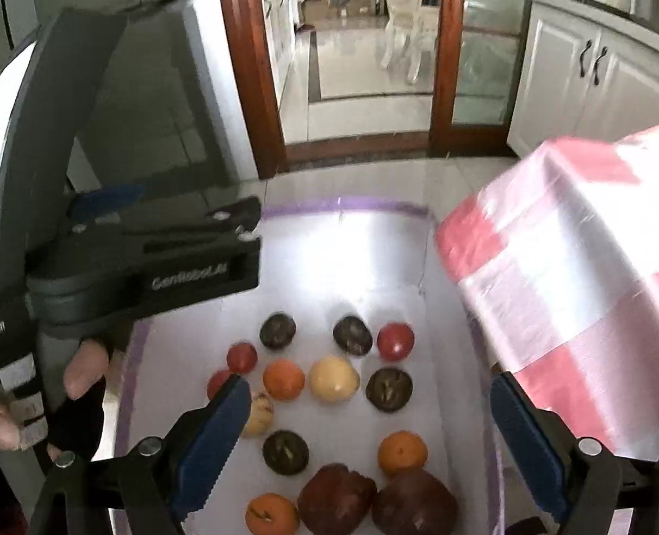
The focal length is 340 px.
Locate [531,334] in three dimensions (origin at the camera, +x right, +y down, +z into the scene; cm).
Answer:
(9.3, 3.1, 13.3)

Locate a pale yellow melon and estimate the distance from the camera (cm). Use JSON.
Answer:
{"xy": [334, 379], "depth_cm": 28.4}

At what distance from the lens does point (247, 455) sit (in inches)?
10.85

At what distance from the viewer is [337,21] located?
3492 millimetres

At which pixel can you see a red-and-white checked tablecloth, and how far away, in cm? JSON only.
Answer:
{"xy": [641, 309], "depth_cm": 8.8}

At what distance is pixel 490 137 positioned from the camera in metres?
1.321

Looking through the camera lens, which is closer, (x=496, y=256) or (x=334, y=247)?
(x=496, y=256)

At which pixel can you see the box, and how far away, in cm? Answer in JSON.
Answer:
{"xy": [495, 472], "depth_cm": 14.8}

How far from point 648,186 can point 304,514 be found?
1.086ft

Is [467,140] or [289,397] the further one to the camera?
[467,140]

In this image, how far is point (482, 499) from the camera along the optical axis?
0.507ft

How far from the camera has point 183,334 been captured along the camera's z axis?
0.307m

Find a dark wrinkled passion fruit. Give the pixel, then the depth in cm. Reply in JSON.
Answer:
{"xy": [389, 390], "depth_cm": 28.1}

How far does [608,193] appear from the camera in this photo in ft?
0.398

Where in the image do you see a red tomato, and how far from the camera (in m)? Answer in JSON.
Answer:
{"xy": [395, 341], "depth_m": 0.306}

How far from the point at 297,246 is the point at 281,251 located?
0.060ft

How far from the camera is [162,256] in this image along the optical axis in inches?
3.86

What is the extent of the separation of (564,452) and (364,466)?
0.242 meters

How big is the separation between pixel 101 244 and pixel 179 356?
0.223 meters

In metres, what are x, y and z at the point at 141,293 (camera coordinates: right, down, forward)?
(-0.060, 0.007, 0.093)

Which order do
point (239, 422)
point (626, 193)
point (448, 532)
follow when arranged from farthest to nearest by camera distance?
point (448, 532), point (626, 193), point (239, 422)

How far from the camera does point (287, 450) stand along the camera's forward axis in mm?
255
